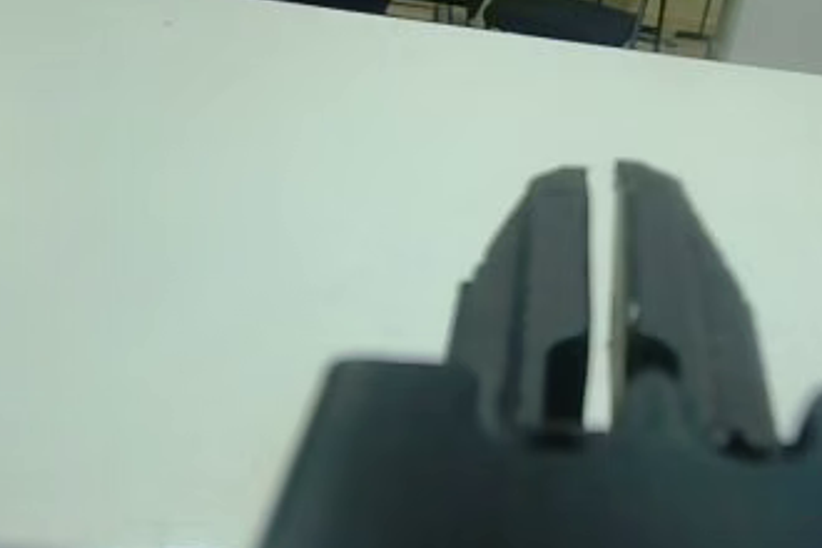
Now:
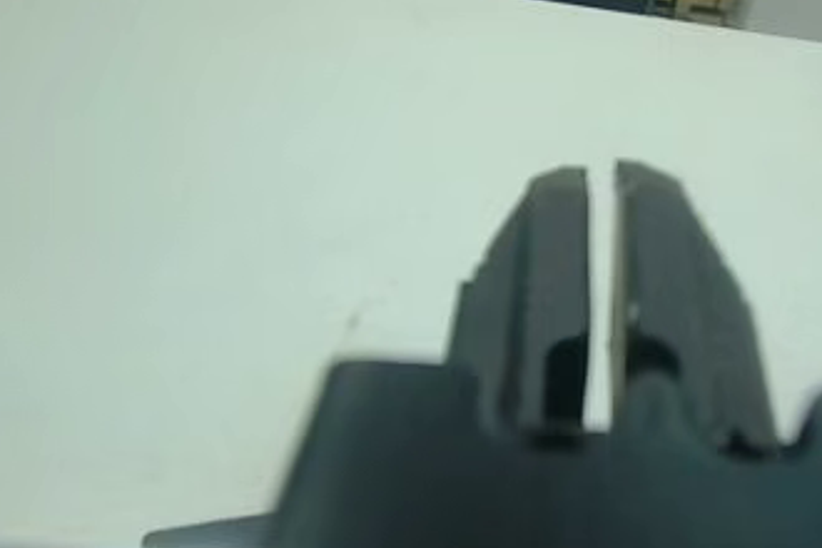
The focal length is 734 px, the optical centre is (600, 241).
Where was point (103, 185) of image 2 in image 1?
[93, 233]
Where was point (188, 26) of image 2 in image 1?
[176, 65]
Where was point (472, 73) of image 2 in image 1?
[461, 109]
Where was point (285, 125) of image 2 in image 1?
[276, 167]
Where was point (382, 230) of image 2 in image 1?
[375, 273]
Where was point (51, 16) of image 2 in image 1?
[38, 57]
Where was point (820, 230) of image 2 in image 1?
[811, 263]
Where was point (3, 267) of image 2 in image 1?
out of view
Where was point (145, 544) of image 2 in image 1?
out of view
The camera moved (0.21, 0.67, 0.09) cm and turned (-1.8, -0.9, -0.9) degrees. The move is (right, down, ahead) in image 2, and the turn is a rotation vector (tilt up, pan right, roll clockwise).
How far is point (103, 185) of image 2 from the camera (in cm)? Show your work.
Same point in image 1: (93, 233)
Lens distortion: small
Corrected for the turn = (93, 233) rotated by (1.8, 0.9, 0.9) degrees = (110, 202)
Disparity in y = 202 - 185 = 17 px
Pixels from centre = 202 - 241 = -39 px
Depth = (focal length * move down - pixels from centre * move ahead) / disparity = (734 * 0.67 - (-39) * 0.09) / 17 = (491.78 - (-3.51)) / 17 = 495.29 / 17 = 29.1 cm
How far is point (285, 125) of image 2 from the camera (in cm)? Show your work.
Same point in image 1: (276, 167)
Lens distortion: small
Corrected for the turn = (276, 167) rotated by (1.8, 0.9, 0.9) degrees = (290, 139)
Disparity in y = 139 - 125 = 14 px
Pixels from centre = 139 - 241 = -102 px
Depth = (focal length * move down - pixels from centre * move ahead) / disparity = (734 * 0.67 - (-102) * 0.09) / 14 = (491.78 - (-9.18)) / 14 = 500.96 / 14 = 35.8 cm
